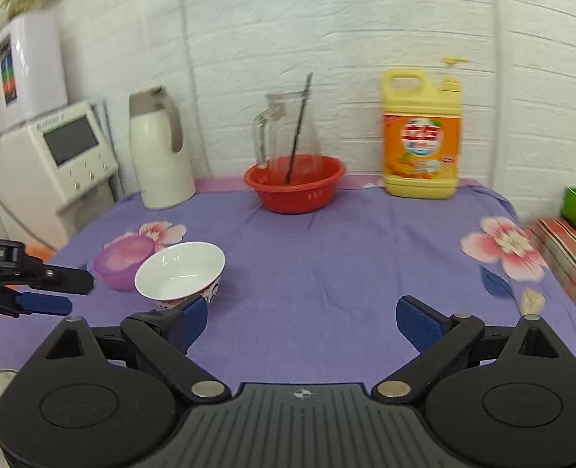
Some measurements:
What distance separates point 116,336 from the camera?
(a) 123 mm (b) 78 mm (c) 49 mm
b
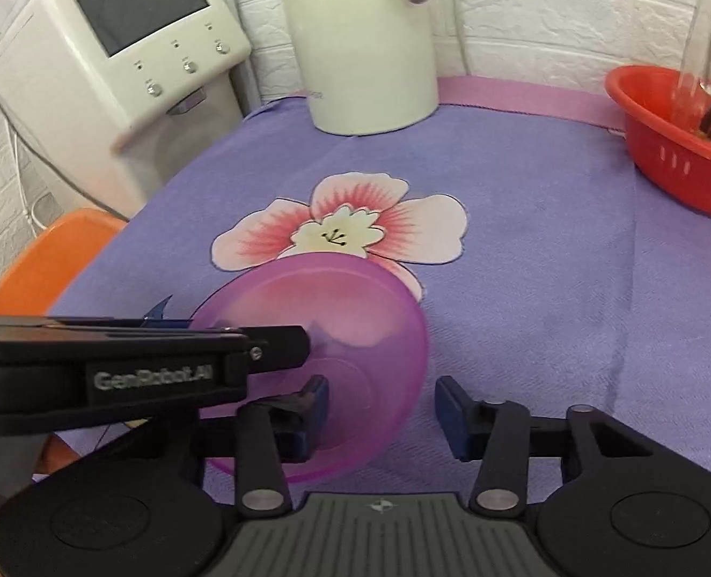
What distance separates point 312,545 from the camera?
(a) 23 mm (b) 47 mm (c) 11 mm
b
